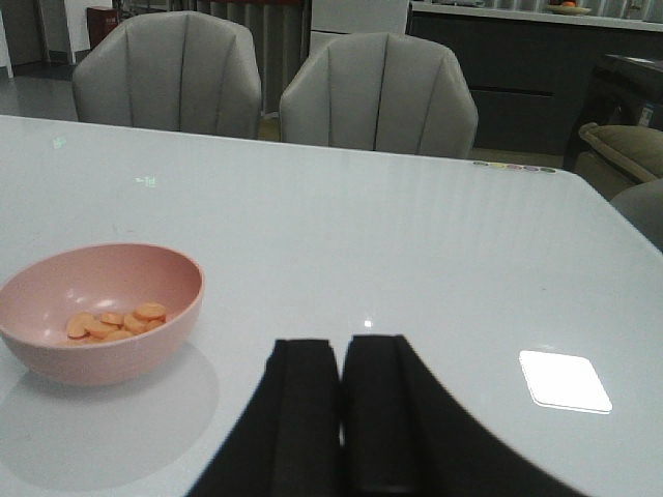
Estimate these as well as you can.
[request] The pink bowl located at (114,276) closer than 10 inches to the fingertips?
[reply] No.
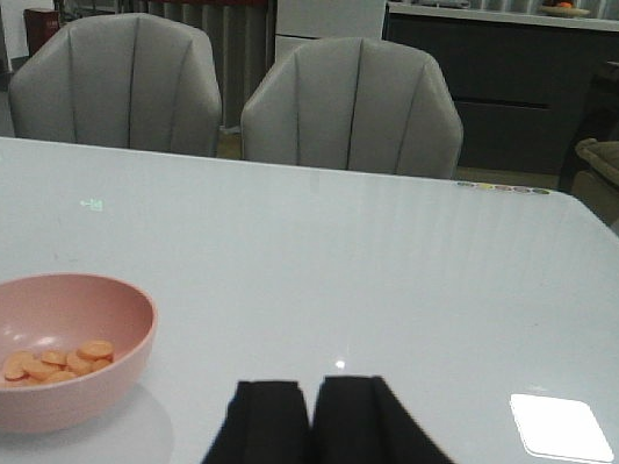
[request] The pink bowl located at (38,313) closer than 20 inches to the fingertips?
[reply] Yes.
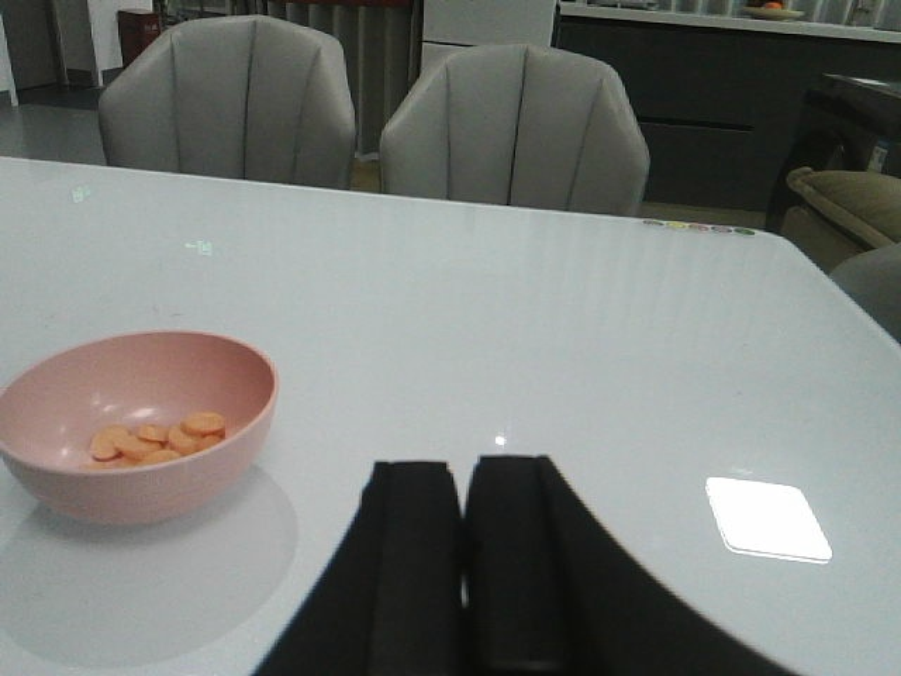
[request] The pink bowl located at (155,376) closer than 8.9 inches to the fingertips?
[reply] No.
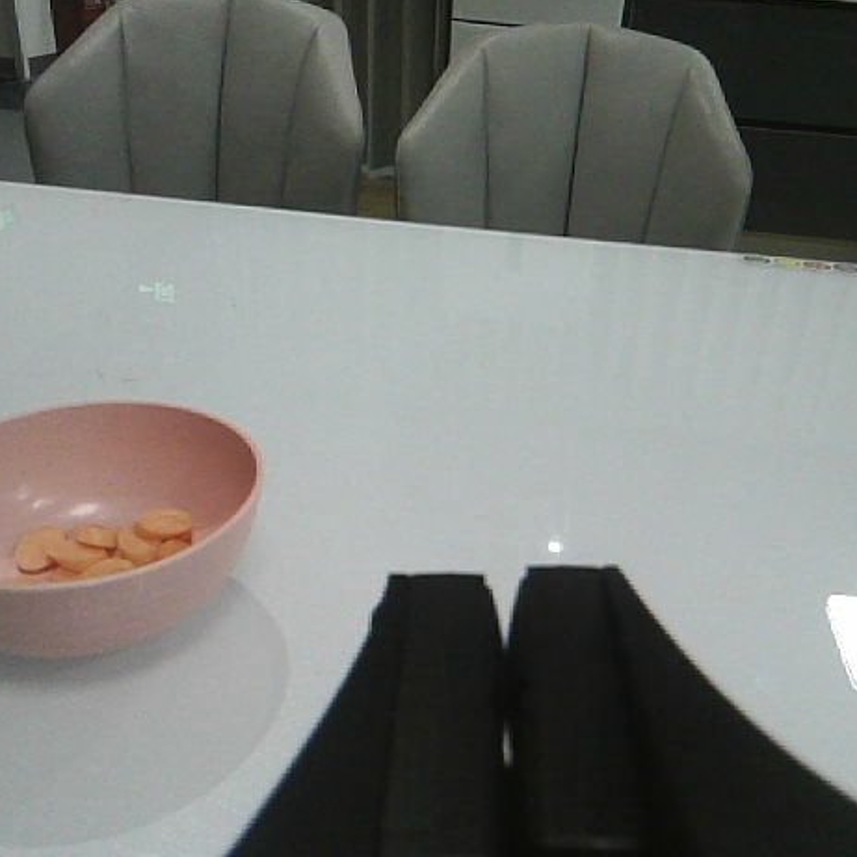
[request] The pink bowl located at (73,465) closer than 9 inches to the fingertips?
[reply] No.
